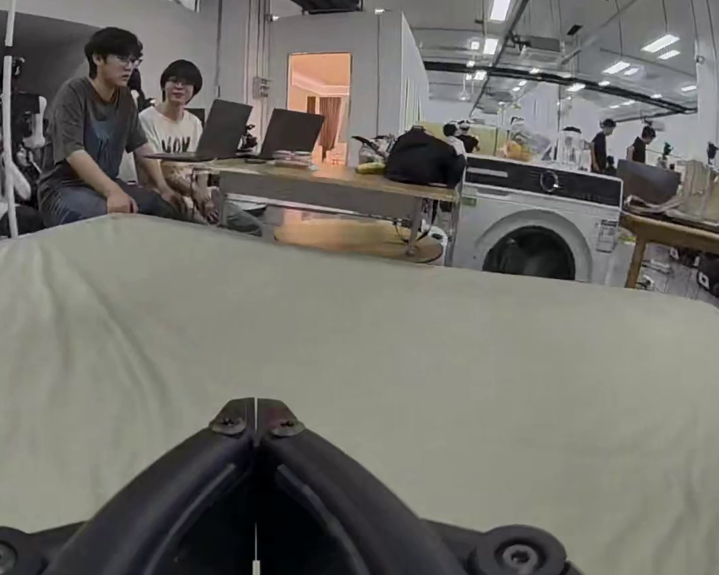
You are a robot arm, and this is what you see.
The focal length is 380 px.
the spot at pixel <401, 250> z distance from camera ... 153.8 centimeters
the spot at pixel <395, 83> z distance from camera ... 549.6 centimeters
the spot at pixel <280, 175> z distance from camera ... 110.5 centimeters
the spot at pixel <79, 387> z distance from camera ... 32.2 centimeters
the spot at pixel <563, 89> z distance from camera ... 660.6 centimeters
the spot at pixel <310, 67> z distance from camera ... 576.2 centimeters
